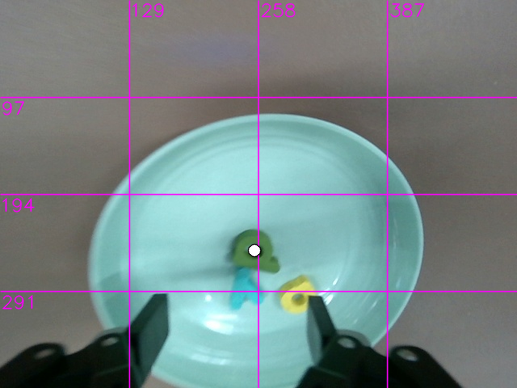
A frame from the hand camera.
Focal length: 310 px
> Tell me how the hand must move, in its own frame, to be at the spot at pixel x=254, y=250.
The move is 0.3in to the right, 0.7in up and 1.7in forward.
